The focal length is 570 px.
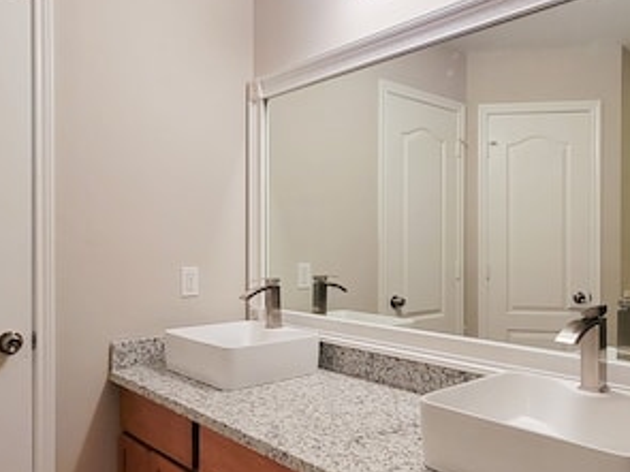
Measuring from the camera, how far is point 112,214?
210 cm

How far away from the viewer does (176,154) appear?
7.34ft

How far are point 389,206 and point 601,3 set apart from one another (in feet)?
2.96

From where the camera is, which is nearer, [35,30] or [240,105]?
[35,30]

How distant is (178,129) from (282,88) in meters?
0.43

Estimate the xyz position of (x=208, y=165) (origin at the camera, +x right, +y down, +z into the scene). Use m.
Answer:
(-0.40, -0.27, 2.32)

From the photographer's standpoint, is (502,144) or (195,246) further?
(195,246)

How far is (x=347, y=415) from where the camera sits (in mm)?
1499

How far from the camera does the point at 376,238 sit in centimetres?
199

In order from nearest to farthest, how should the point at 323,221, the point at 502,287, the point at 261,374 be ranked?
the point at 502,287 → the point at 261,374 → the point at 323,221

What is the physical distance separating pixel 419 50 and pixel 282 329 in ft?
3.64

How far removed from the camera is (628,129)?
48.7 inches

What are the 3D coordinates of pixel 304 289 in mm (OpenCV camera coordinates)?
(-26, 211, 2272)

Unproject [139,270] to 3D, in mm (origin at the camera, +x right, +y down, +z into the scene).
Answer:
(-610, 124, 2164)

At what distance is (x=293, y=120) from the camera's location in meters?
2.32

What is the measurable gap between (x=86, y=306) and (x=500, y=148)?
1.46 meters

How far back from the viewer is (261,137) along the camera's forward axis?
7.87ft

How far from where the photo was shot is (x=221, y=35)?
2359mm

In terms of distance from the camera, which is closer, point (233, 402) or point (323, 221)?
point (233, 402)

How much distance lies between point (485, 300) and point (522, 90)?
59 centimetres

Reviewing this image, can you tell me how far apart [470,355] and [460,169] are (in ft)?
1.81

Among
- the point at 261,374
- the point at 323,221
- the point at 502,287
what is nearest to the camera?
the point at 502,287

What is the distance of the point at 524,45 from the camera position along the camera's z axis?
4.84ft
